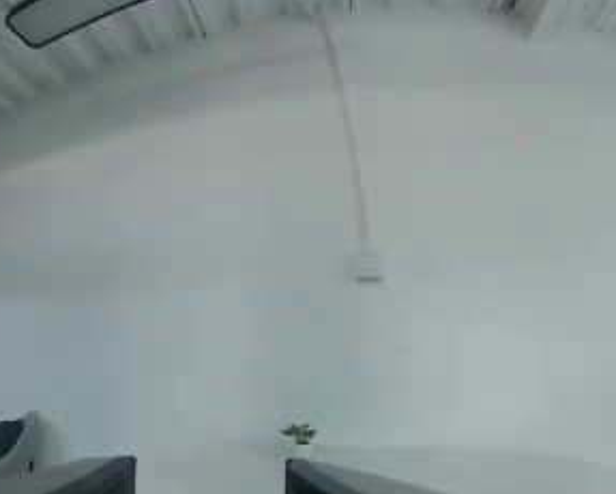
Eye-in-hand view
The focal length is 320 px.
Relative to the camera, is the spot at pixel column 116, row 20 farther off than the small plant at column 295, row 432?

Yes.

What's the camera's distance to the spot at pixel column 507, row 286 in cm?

About 106.2 centimetres.

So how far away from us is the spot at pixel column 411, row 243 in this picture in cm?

About 111.2 centimetres.

